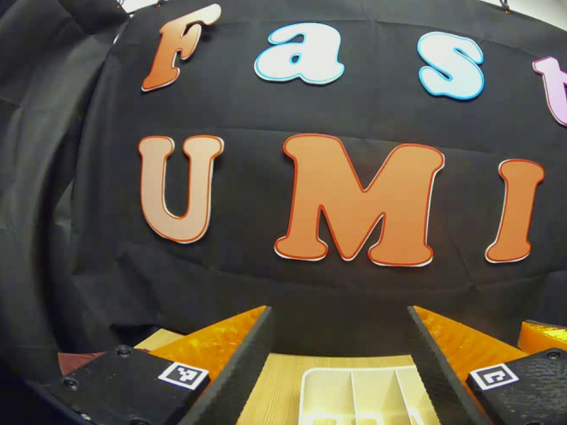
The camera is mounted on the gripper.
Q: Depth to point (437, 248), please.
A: 52.3 centimetres
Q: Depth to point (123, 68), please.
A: 70.6 centimetres
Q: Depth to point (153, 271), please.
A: 72.9 centimetres
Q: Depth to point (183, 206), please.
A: 66.3 centimetres
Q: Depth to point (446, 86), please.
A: 47.0 centimetres
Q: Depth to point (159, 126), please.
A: 66.8 centimetres
